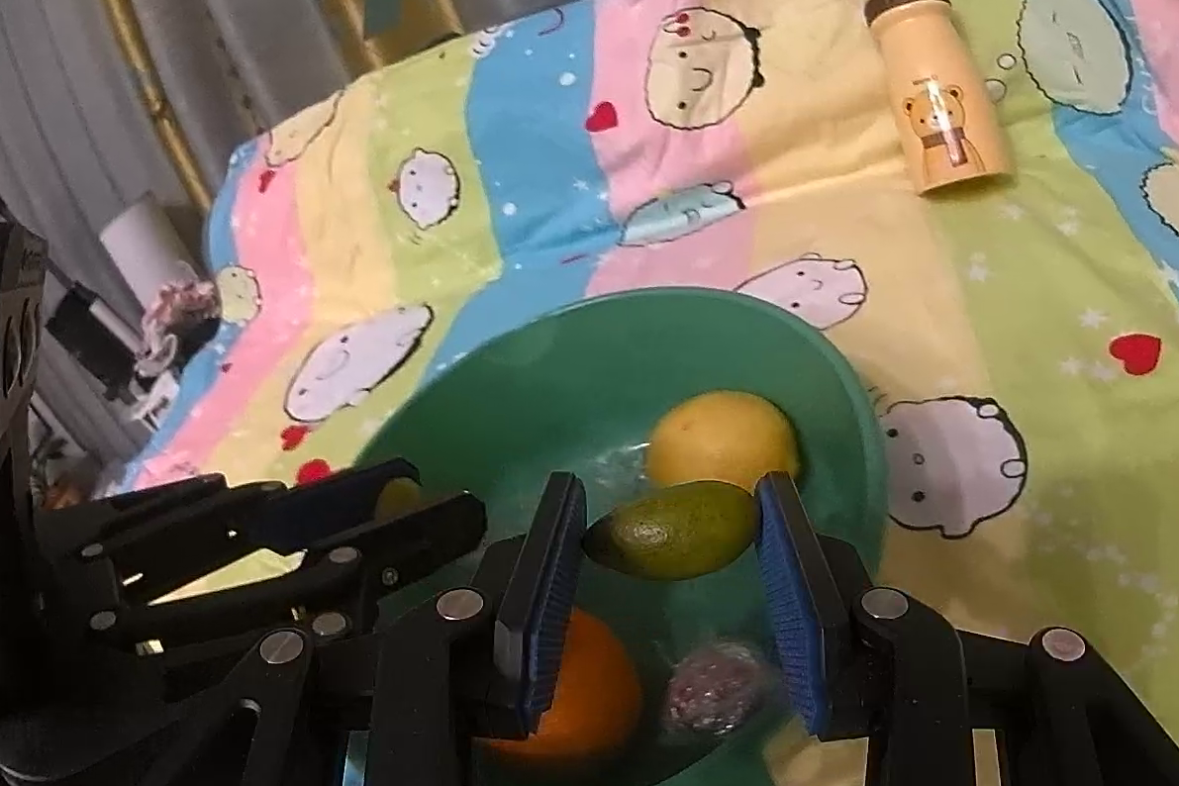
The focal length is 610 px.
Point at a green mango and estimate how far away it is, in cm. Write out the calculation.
Position in the image: (692, 529)
Endpoints: (659, 490), (685, 579)
Span in pixels = sqrt((685 - 659)^2 + (579 - 490)^2) = 93 px
Real span ≈ 1.8 cm
Distance from the camera = focal length * real span / span in pixels = 610 * 1.8 / 93 = 11.8 cm
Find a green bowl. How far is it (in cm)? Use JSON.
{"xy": [571, 390], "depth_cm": 27.2}
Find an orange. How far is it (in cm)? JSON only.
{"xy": [593, 717], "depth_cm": 15.2}
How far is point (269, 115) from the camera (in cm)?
90.6
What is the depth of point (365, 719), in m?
0.06
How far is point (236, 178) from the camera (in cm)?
61.4
